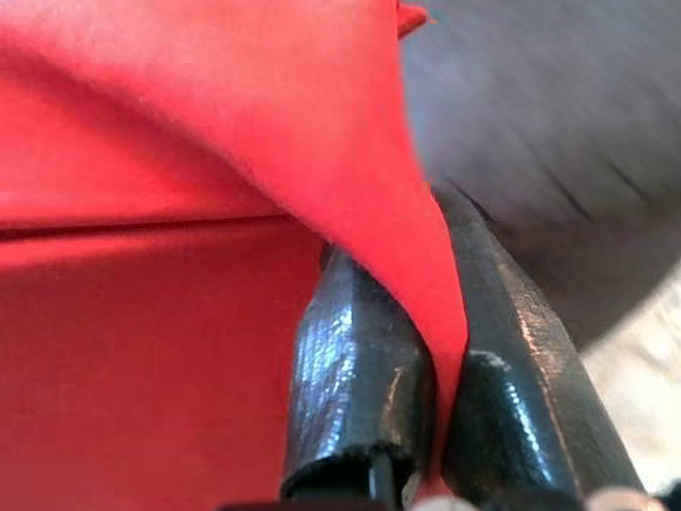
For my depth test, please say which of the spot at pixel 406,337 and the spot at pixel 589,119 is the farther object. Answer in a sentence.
I think the spot at pixel 589,119.
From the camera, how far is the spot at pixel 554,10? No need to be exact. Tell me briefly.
Roughly 0.33 m.
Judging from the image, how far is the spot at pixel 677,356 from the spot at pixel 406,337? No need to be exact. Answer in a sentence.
It's about 0.85 m.
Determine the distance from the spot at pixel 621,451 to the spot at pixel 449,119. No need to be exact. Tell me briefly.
Looks like 0.30 m.
